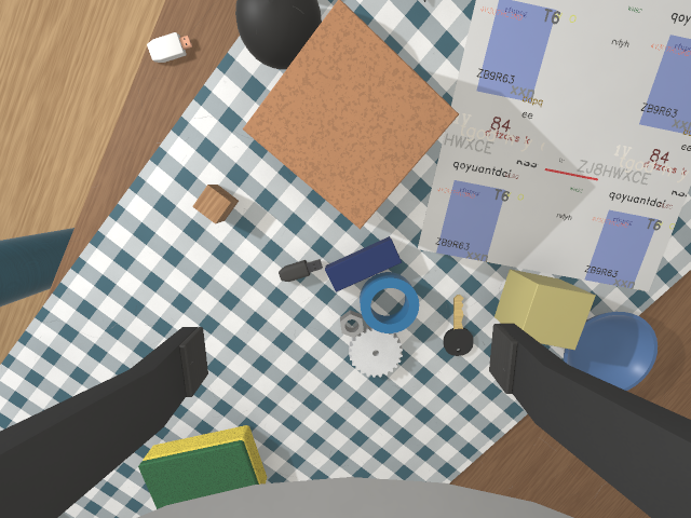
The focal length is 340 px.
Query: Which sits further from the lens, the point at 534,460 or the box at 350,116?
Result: the point at 534,460
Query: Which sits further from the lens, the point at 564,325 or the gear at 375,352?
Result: the gear at 375,352
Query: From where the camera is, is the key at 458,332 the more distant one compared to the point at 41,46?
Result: no
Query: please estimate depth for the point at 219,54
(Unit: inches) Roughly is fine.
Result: ~10 in
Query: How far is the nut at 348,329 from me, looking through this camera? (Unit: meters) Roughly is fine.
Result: ~0.31 m
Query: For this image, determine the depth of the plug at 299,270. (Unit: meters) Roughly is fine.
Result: ~0.29 m
